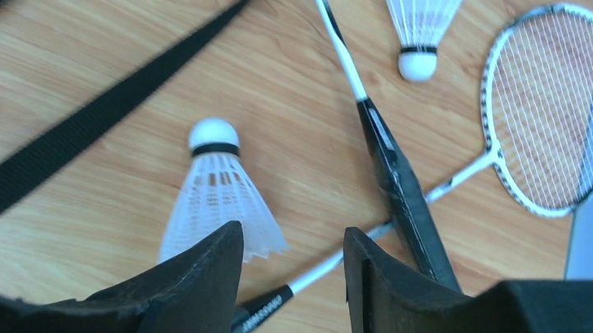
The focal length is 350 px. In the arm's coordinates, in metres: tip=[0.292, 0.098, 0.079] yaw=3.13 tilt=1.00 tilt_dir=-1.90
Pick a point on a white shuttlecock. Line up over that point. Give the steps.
White shuttlecock: at (219, 198)
Going straight down, the gripper lands at: (267, 226)
Offset right in the image ≈ -0.024 m
Offset up in the image ≈ 0.014 m
Image right, in the arm's axes = (cos(yaw), sin(yaw)) = (cos(3.13), sin(3.13)) = (-1.000, 0.012)
Image up, in the arm's axes = (-sin(yaw), cos(yaw)) = (-0.012, -1.000)
Move = offset right * image right + offset up * image up = -0.024 * (-1.000, 0.012) + 0.014 * (-0.012, -1.000) = (0.024, -0.014) m
New position = tip + move = (0.292, 0.098) + (0.024, -0.014) = (0.316, 0.084) m
Length of the move = sqrt(0.024^2 + (-0.014)^2) = 0.028 m
Lined up to begin with (within 0.02 m)? 0.028 >= 0.02, so no
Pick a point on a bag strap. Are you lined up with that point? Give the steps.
Bag strap: at (12, 179)
Going straight down, the gripper lands at: (267, 226)
Offset right in the image ≈ -0.114 m
Offset up in the image ≈ 0.024 m
Image right, in the arm's axes = (cos(yaw), sin(yaw)) = (cos(3.13), sin(3.13)) = (-1.000, 0.012)
Image up, in the arm's axes = (-sin(yaw), cos(yaw)) = (-0.012, -1.000)
Move = offset right * image right + offset up * image up = -0.114 * (-1.000, 0.012) + 0.024 * (-0.012, -1.000) = (0.114, -0.025) m
New position = tip + move = (0.292, 0.098) + (0.114, -0.025) = (0.406, 0.073) m
Length of the move = sqrt(0.114^2 + (-0.025)^2) = 0.117 m
Lined up (within 0.02 m)? 0.117 >= 0.02, so no
